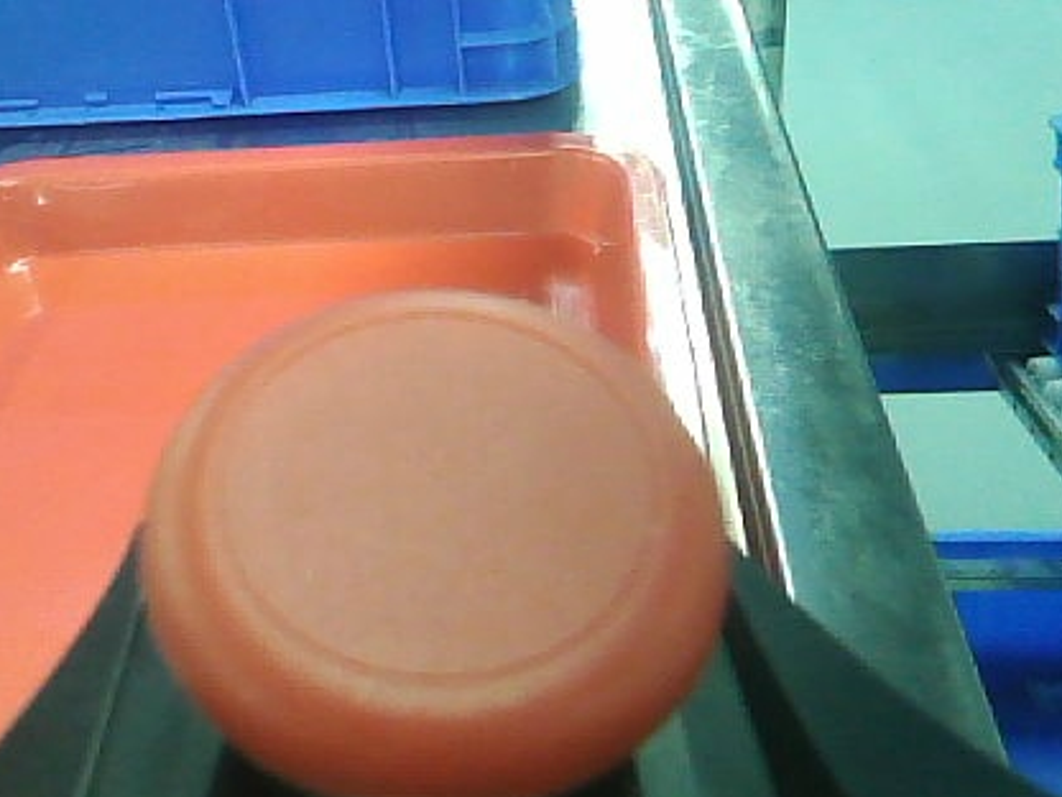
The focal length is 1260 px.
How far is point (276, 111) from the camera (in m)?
0.530
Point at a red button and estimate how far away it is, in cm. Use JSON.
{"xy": [435, 553], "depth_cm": 7.6}
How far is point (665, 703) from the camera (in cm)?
7.3
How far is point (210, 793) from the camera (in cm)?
7.9
